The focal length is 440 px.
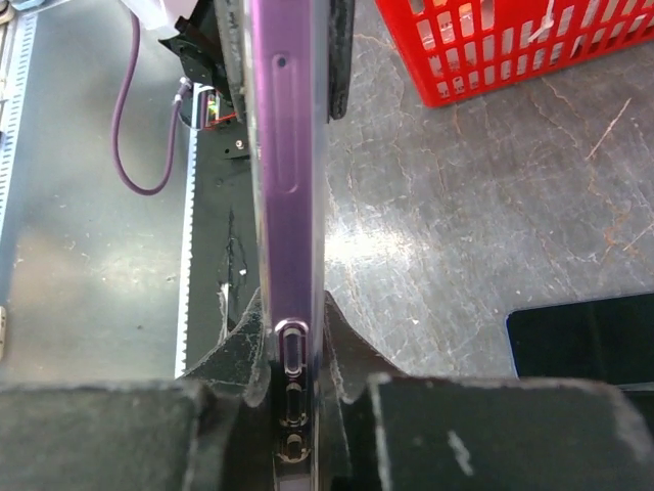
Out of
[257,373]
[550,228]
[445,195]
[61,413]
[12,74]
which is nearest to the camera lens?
[61,413]

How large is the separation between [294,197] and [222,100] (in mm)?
536

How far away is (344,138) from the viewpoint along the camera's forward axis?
0.503 m

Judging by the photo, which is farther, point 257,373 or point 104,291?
point 104,291

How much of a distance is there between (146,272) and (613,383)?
500mm

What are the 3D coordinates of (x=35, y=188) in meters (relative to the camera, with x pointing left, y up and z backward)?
(0.447, 0.087, -0.647)

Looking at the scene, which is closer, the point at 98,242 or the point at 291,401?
the point at 291,401

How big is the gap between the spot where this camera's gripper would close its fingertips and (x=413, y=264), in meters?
0.313

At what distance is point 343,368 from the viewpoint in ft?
0.271

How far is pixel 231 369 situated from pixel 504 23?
365mm

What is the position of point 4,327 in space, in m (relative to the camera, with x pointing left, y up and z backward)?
(0.458, -0.117, -0.596)

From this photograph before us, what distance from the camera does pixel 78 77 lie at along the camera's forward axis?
67.3 centimetres

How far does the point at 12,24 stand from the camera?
764 millimetres

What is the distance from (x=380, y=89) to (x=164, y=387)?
19.96 inches

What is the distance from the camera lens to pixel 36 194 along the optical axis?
2.108 ft

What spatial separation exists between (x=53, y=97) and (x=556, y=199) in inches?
28.76

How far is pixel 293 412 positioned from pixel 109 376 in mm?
524

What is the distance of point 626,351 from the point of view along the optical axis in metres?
0.371

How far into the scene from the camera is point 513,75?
1.411 feet

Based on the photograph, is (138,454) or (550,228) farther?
(550,228)

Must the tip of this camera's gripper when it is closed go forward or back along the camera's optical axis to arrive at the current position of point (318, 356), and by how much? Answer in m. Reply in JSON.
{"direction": "back", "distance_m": 0.063}

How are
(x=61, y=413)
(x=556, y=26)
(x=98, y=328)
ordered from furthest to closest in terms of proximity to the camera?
1. (x=98, y=328)
2. (x=556, y=26)
3. (x=61, y=413)

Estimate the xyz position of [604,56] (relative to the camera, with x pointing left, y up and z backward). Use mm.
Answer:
(-266, 182, -435)

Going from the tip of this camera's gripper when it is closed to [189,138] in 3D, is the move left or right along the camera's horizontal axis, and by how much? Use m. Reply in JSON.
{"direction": "left", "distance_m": 0.171}

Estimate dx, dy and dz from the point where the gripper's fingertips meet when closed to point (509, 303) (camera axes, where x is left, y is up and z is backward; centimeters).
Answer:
(-17.7, -3.5, -26.3)

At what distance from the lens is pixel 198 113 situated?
0.577 m

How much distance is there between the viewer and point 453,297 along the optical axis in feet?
1.403
